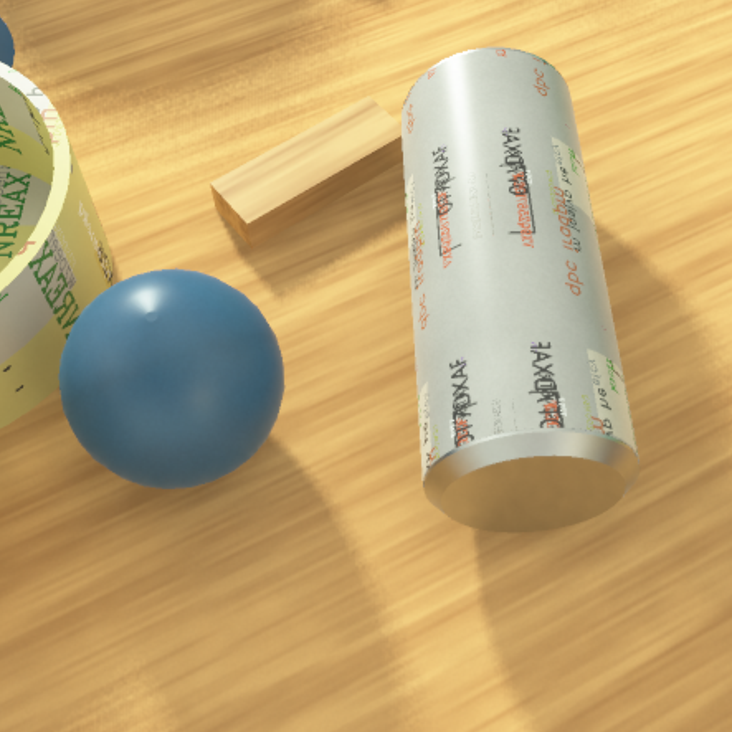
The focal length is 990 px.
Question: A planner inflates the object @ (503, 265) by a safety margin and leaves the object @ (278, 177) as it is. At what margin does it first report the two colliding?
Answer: 7 millimetres

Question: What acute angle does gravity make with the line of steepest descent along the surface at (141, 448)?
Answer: 23 degrees

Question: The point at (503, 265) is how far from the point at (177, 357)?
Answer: 82 millimetres

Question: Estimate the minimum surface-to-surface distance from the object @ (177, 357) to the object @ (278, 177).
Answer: 40 millimetres

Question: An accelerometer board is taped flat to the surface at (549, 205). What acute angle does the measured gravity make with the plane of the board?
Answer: 69 degrees

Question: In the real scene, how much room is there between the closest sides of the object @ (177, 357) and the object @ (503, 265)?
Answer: 35 millimetres

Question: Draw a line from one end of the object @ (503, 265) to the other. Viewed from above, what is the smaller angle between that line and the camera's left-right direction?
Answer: 89 degrees

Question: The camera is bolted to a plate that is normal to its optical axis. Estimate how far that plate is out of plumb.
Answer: 58 degrees

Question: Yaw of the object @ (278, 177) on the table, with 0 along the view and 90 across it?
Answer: 55 degrees

